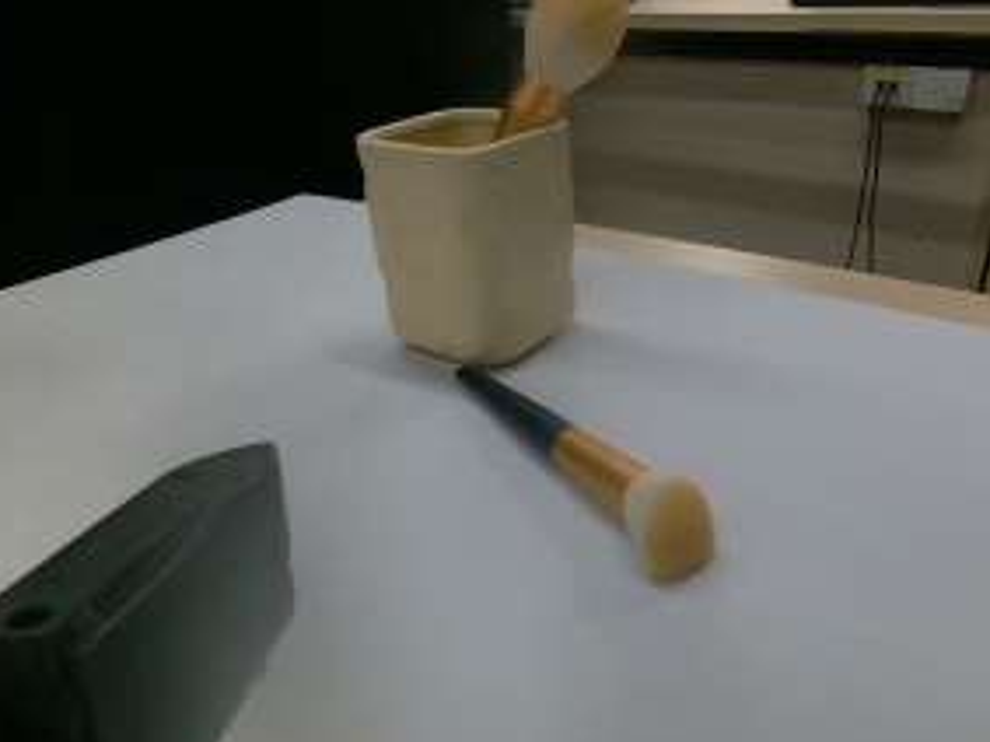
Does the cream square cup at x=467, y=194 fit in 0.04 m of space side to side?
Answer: no
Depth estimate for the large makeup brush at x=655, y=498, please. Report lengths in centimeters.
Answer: It's 25.0 cm away.
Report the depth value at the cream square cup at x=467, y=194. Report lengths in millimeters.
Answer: About 327 mm.
